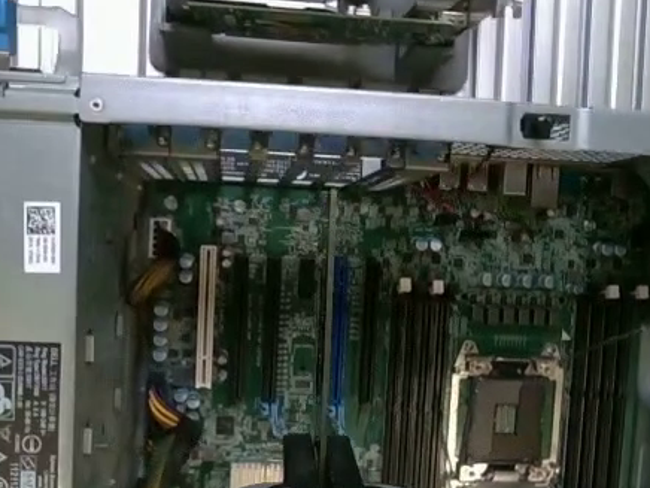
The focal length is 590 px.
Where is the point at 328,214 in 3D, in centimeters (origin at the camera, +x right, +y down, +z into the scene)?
(0.2, -1.8, 37.2)

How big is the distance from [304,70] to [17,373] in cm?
26.4

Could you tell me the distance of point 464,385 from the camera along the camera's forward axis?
384 mm

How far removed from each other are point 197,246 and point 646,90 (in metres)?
0.330

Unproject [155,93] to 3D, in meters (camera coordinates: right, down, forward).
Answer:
(-0.060, -0.054, 0.207)

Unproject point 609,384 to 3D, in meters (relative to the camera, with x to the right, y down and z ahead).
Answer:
(0.188, 0.094, 0.402)

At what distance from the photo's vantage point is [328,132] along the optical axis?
0.218 m

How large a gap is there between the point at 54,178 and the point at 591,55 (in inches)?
14.66

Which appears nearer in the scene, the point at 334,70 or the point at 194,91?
the point at 194,91

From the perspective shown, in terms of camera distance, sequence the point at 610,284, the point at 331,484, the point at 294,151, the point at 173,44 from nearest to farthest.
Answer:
the point at 331,484
the point at 294,151
the point at 173,44
the point at 610,284

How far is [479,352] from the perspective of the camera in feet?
1.268

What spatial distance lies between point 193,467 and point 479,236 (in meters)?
0.232

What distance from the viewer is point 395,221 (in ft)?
1.242

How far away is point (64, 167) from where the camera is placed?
0.675 ft

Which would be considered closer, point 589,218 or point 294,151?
point 294,151

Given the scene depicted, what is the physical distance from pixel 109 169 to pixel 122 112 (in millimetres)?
56

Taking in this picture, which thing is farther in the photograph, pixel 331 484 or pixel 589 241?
pixel 589 241

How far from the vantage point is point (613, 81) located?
429 mm

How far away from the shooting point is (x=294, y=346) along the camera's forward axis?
1.206 feet

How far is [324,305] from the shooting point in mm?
369

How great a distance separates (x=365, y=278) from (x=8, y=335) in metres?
0.218

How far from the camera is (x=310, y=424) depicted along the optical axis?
0.369 metres

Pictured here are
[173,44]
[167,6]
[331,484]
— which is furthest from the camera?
[173,44]
